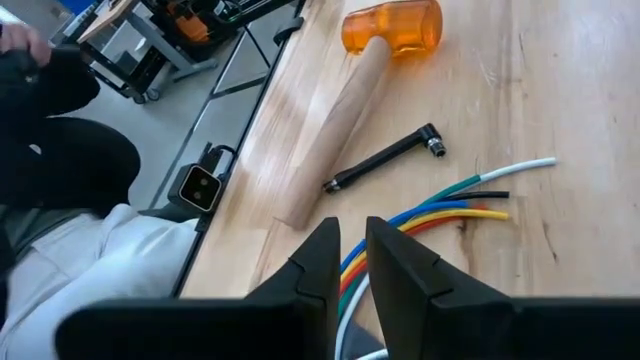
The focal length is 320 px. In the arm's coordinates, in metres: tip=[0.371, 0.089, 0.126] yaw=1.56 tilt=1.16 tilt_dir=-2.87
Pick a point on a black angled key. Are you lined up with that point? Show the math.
Black angled key: pixel (385, 161)
Going straight down, the gripper lands at: (449, 330)
Offset right in the picture ≈ -0.016 m
Offset up in the picture ≈ 0.135 m
Picture right, in the arm's axes = (cos(yaw), sin(yaw)) = (cos(1.56), sin(1.56)) = (0.011, 1.000)
Picture up, in the arm's axes = (-sin(yaw), cos(yaw)) = (-1.000, 0.011)
Move = offset right × picture right + offset up × picture up = -0.016 × (0.011, 1.000) + 0.135 × (-1.000, 0.011) = (-0.135, -0.015) m
Target = tip + move = (0.371, 0.089) + (-0.135, -0.015) = (0.236, 0.074) m
Distance to move = √((-0.135)² + (-0.015)²) = 0.136 m
Lined up (within 0.02 m)? 0.136 ≥ 0.02, so no
